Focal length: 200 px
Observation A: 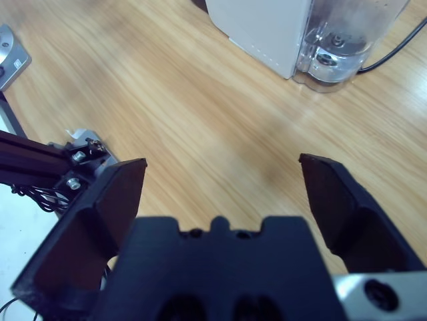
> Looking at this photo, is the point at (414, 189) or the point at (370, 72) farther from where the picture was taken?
The point at (370, 72)
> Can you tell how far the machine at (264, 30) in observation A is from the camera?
24.9 centimetres
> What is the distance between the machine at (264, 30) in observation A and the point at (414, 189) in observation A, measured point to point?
27.2 centimetres
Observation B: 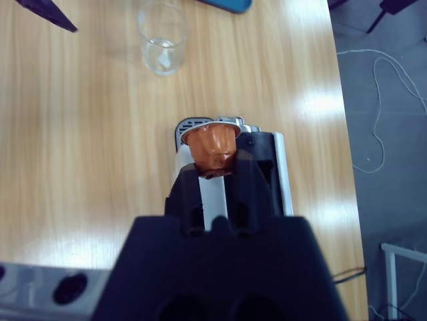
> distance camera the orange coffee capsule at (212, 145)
10.8 centimetres
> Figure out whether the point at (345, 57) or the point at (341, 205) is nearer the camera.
The point at (341, 205)
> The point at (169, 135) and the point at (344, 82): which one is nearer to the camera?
The point at (169, 135)
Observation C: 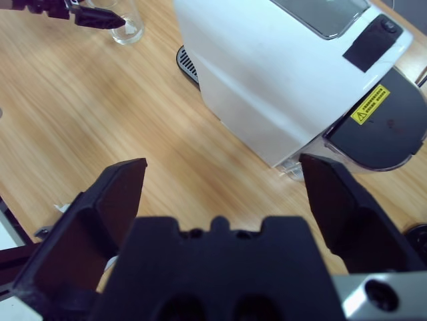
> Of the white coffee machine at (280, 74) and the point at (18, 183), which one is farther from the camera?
The point at (18, 183)
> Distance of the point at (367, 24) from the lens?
13.3 centimetres
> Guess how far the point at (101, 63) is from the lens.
38.2 centimetres
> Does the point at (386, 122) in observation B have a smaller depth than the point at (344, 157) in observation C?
Nope
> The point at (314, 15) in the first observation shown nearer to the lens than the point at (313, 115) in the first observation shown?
Yep
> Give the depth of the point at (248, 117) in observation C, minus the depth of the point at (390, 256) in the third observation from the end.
19.1 centimetres
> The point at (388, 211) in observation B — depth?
154.3 centimetres
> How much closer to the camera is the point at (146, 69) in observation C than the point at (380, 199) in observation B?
114.8 centimetres
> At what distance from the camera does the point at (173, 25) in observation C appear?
39.2 centimetres
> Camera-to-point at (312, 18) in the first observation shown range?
19.8 centimetres
